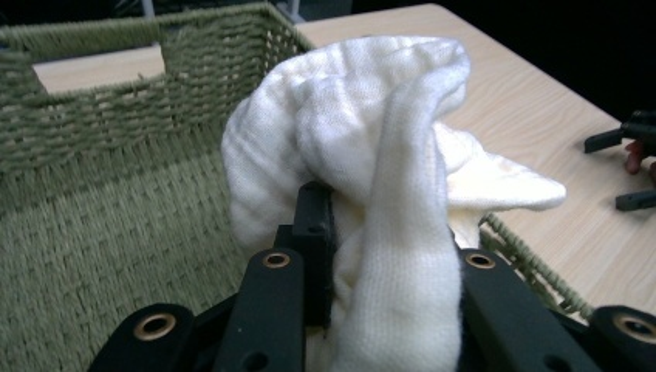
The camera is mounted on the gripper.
- depth offset the point at (76, 208) relative to the bunched white cloth at (372, 155): 0.170 m
- depth offset the point at (596, 141) relative to the point at (116, 172): 0.143 m
- depth offset the point at (545, 109) relative to the point at (551, 264): 0.176 m
